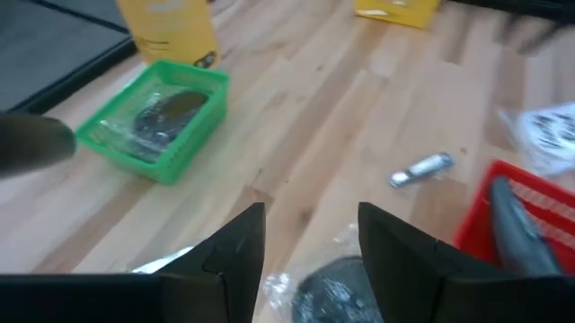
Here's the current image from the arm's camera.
Along the viewing direction, how far away is the spot at pixel (231, 206)? In centimetres, please.
=> 31.0
Find out if the spot at pixel (71, 48) is farther than 100 cm from the camera
=> yes
For this photo, is the spot at pixel (110, 77) or the spot at pixel (184, 309) closer to the camera?
=> spot at pixel (184, 309)
How far do you reckon the spot at pixel (71, 48) is from the spot at pixel (110, 77)? In centimetres, please.
=> 222.8
